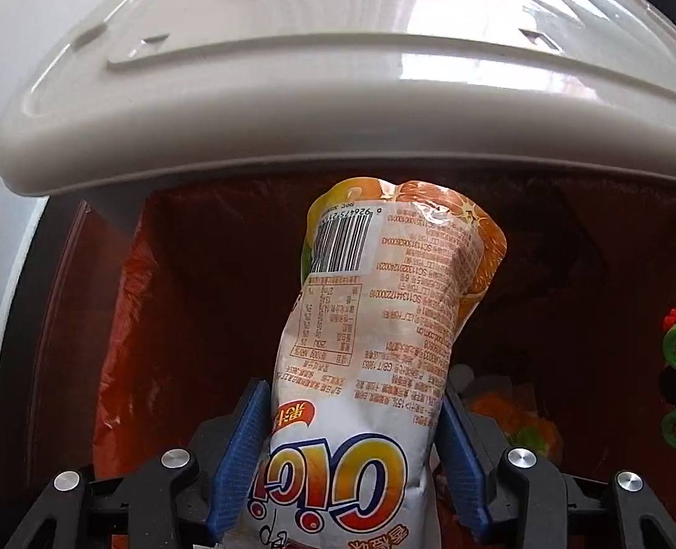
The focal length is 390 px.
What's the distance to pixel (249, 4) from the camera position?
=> 19.3cm
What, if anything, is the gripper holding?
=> The gripper is holding a white and orange package with printed text on it.
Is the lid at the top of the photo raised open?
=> Yes, the lid is raised open.
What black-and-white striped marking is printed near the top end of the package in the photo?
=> Barcode
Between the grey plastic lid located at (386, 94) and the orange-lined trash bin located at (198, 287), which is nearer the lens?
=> the grey plastic lid
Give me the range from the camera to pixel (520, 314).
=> 30.9cm
